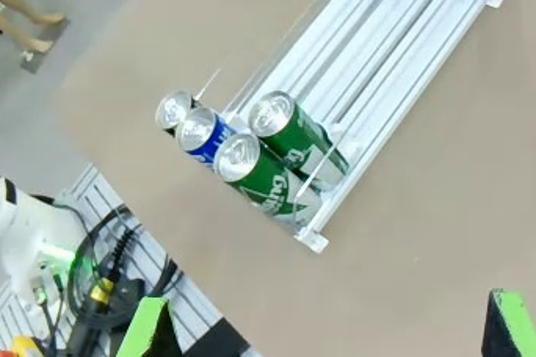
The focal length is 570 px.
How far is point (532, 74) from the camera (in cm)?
60.8
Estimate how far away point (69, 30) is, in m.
3.136
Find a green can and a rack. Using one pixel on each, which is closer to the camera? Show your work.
Green can: pixel (278, 119), depth ≈ 53.0 cm
Rack: pixel (369, 54), depth ≈ 71.4 cm
Compare the depths: 53.0 < 71.4
Closer to the camera: green can
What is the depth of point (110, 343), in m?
0.829
